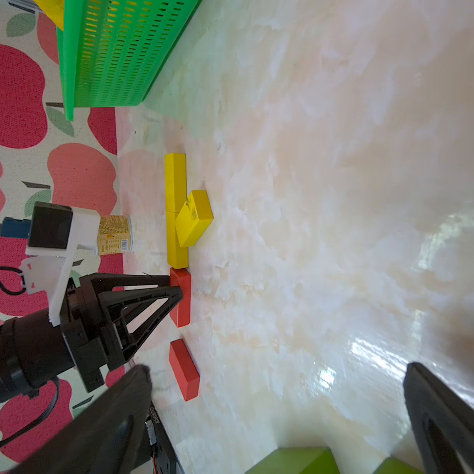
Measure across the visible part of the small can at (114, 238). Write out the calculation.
Physical size: about 7.3 cm
Edges: (114, 215), (114, 253)
Size in the image = 253 - 215 = 38 px
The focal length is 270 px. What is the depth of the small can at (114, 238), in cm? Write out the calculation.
Distance = focal length * physical size / size in the image = 270 * 7.3 / 38 = 51.9 cm
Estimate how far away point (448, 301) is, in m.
0.10
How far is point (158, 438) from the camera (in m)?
0.45
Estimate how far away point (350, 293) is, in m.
0.14
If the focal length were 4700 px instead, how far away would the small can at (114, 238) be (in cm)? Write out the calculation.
Distance = focal length * physical size / size in the image = 4700 * 7.3 / 38 = 902.9 cm
